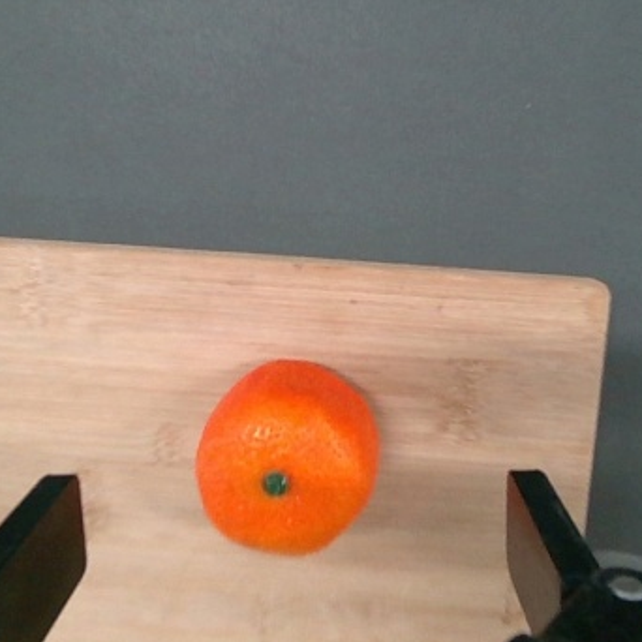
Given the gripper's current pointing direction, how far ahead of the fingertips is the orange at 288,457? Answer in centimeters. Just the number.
8.8
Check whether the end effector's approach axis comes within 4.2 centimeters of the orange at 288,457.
Yes.
